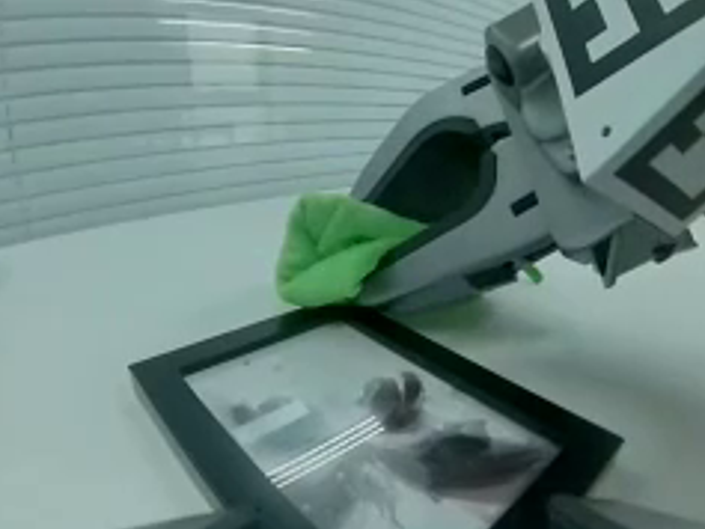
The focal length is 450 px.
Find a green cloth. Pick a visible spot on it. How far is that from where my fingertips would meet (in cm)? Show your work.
Where the fingertips would meet: pixel (426, 488), depth: about 11.0 cm
Green cloth: pixel (331, 248), depth: about 19.8 cm
Forward = object depth - fingertip depth = 19.8 - 11.0 = 8.8 cm
Right of the fingertips: about -3.7 cm
Down from the fingertips: about -6.9 cm
Straight-line distance = sqrt(forward^2 + right^2 + down^2) = sqrt(8.8^2 + (-3.7)^2 + (-6.9)^2) = 11.8 cm
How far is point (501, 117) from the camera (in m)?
0.18
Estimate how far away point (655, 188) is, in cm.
12.4
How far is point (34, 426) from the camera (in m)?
0.14
